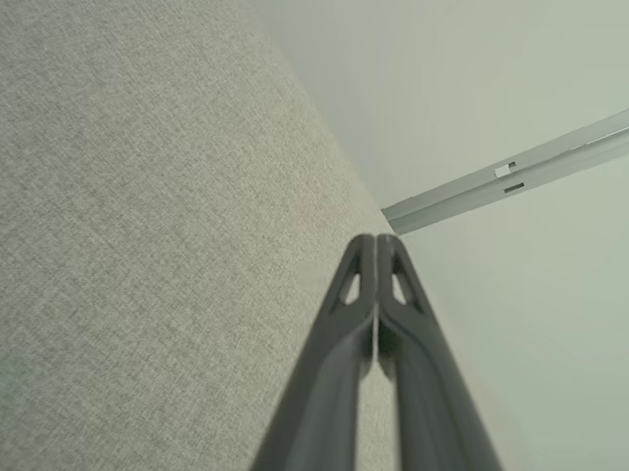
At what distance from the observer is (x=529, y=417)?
1.034m

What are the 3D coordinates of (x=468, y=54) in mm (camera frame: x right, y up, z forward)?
(235, 276, 625)

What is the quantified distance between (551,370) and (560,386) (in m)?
0.058

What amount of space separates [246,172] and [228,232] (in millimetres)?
48

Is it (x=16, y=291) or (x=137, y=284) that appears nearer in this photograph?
(x=16, y=291)

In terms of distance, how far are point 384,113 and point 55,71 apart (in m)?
0.586

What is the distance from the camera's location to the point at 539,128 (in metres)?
0.661

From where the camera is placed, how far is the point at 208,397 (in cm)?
19.7

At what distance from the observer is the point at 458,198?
0.772 meters

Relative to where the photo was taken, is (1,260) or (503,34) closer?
(1,260)

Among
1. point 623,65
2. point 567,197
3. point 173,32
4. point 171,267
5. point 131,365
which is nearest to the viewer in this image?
point 131,365

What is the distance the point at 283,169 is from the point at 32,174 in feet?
0.540

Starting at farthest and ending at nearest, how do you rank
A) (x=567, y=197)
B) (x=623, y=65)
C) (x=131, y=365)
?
1. (x=567, y=197)
2. (x=623, y=65)
3. (x=131, y=365)

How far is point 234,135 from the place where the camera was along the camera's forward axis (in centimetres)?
27.5

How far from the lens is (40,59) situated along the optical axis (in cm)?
18.4

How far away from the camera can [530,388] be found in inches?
38.61

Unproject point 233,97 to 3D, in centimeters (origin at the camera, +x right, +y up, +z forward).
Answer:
(-5.1, 9.1, 28.8)

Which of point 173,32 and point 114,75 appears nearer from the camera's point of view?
point 114,75

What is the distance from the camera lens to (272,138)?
1.017 ft

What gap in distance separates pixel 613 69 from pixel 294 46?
0.484 meters

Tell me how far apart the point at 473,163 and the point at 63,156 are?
0.666m

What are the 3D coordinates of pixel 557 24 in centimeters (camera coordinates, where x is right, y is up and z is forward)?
(34.9, 30.3, 57.2)

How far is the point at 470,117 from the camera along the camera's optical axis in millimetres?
679
